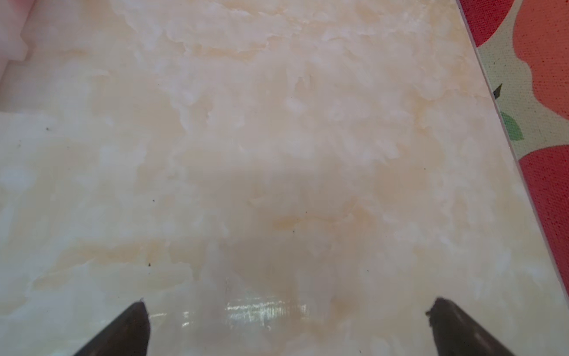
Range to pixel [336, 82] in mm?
About 241 mm.
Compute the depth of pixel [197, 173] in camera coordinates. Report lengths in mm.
About 190 mm.
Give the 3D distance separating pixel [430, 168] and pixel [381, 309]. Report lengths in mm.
About 112 mm.
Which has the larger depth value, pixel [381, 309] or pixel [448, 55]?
Pixel [448, 55].
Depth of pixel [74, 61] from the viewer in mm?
About 194 mm.
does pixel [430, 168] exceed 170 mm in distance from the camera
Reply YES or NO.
YES.
